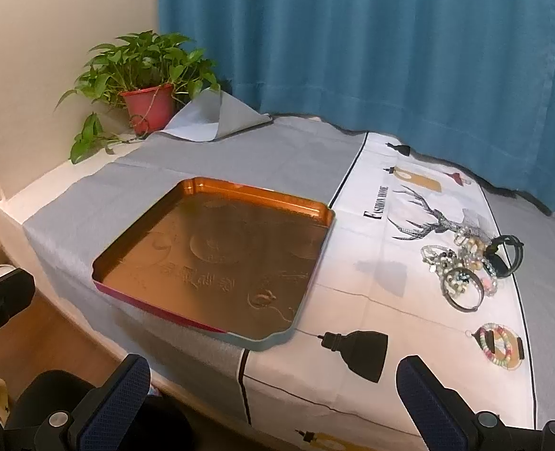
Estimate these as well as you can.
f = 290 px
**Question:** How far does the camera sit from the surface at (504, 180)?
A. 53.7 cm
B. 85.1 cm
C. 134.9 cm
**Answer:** A

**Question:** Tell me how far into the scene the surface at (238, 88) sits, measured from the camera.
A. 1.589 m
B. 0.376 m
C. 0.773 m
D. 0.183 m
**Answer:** C

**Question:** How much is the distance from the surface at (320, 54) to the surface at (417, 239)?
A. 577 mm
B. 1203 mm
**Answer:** A

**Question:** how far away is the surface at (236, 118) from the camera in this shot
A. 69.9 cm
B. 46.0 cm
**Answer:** A

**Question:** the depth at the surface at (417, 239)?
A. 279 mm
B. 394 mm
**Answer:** B

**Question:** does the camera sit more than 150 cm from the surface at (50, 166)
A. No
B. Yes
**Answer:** A

